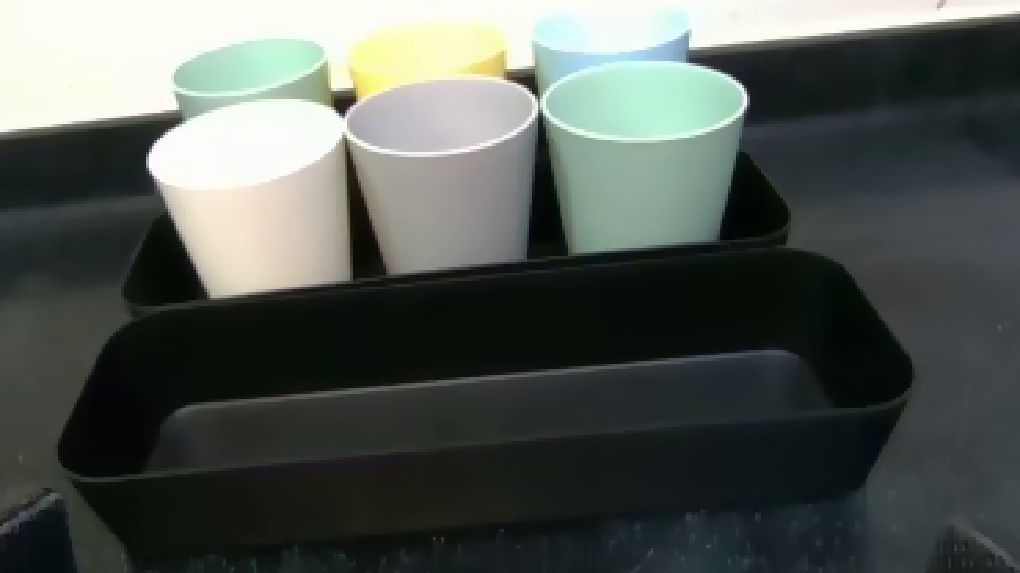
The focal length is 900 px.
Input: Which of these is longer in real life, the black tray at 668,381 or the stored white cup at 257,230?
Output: black tray
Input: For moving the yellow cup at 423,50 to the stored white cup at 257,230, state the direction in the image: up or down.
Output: down
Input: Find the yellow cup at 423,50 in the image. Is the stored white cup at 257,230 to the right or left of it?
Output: left
